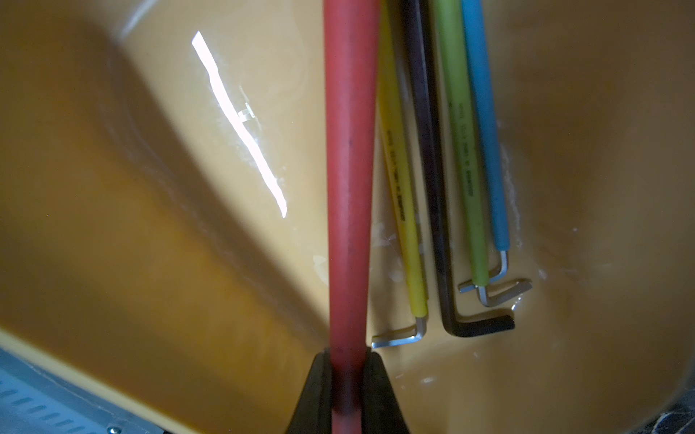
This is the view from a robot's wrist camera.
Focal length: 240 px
Prompt: Camera-to-surface at 352,268 range?
[a] 3 in [b] 4 in [c] 2 in
Response: a

Prompt: How far from the camera would you say the surface at 575,65 is?
[a] 4 in [b] 2 in
Response: a

Prompt: Could you figure out which of the surface at 330,375 and the surface at 235,178 is farther away?
[a] the surface at 330,375 [b] the surface at 235,178
Response: b

Prompt: What's the z-distance of the surface at 418,51 from the camera?
[a] 1 in [b] 2 in [c] 3 in
Response: c

Prompt: Tell me the distance from the camera to the surface at 538,114.
[a] 4 in [b] 2 in
Response: a

Prompt: Looking at this photo, what's the depth of the surface at 133,101, in inches? A rough figure will do.
Response: 3 in

Prompt: How much is the distance from the surface at 133,101 to the surface at 575,65?
[a] 13 in [b] 56 in [c] 27 in [d] 6 in
Response: d

